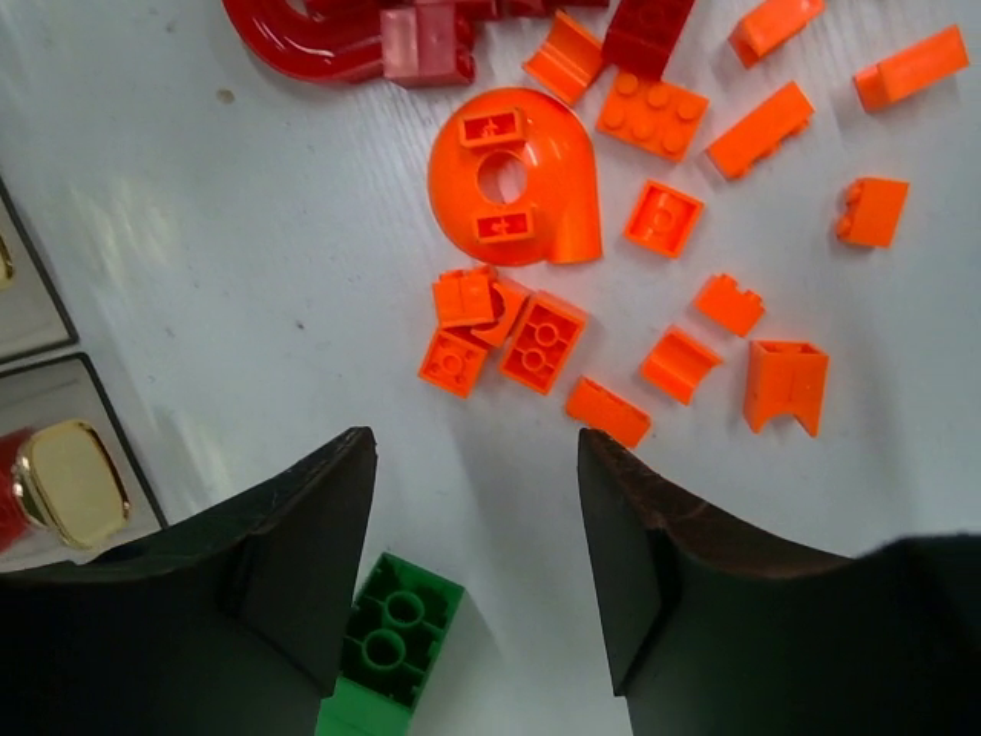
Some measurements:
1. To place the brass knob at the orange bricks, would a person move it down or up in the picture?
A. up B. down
A
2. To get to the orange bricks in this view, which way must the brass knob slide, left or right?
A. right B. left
A
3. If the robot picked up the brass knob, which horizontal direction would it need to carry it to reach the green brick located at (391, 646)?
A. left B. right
B
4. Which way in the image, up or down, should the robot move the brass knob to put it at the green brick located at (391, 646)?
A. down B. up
A
